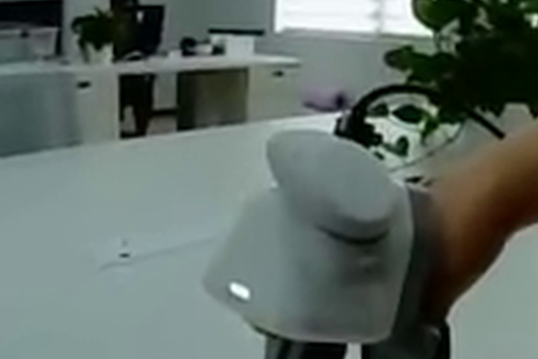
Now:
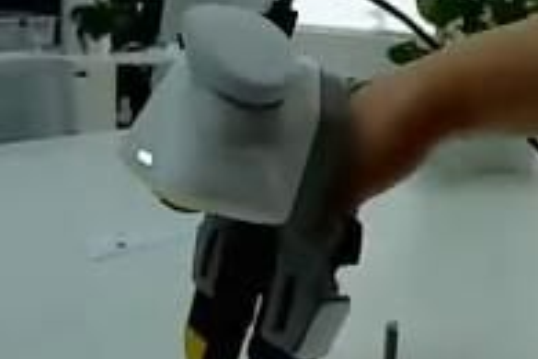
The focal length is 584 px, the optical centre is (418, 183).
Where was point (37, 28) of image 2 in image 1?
[38, 40]
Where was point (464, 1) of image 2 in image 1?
[460, 4]
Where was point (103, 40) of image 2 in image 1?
[105, 50]
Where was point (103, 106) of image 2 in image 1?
[106, 116]
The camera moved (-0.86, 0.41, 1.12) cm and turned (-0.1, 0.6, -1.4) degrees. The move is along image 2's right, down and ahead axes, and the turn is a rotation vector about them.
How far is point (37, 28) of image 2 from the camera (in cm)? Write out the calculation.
In image 1: (38, 40)
Lens distortion: too large to triangulate
Depth by eye ~ 328.0 cm
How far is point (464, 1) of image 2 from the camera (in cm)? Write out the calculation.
In image 1: (460, 4)
Lens distortion: too large to triangulate
Depth by eye ~ 100.7 cm
